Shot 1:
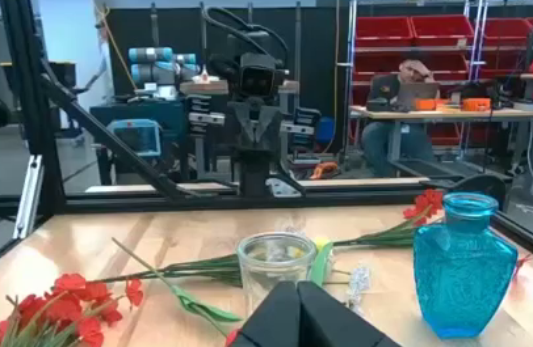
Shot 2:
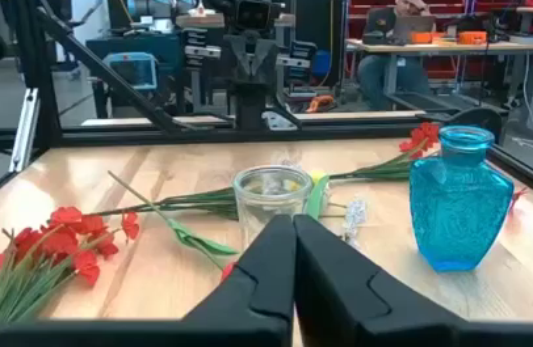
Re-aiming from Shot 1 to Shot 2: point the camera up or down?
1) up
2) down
2

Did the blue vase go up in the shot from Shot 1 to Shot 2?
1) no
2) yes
2

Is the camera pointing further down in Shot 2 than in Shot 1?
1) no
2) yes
2

